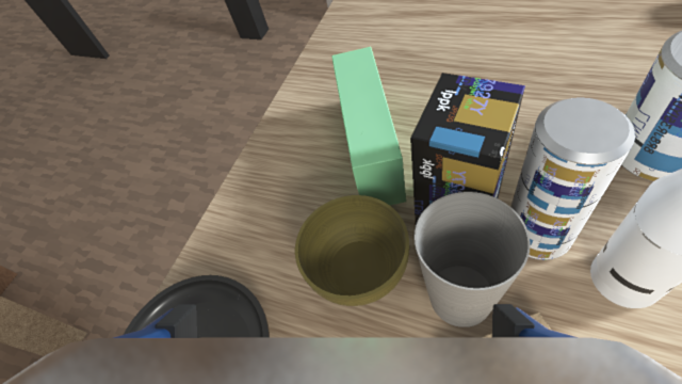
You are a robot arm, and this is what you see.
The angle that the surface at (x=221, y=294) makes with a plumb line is 64 deg.
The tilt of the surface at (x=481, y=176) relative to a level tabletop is 90 deg.
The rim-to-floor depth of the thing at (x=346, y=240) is 4 cm.
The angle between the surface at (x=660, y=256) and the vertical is 0 deg.
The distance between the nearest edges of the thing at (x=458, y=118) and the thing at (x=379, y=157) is 2 cm.
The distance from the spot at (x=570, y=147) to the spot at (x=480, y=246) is 10 cm.
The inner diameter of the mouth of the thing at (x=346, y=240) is 9 cm.
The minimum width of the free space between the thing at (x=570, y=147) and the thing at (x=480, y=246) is 3 cm.
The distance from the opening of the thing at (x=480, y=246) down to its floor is 9 cm.
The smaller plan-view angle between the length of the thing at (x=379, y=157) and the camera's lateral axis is 83 deg.
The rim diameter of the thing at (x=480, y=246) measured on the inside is 7 cm.
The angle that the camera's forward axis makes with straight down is 36 deg.
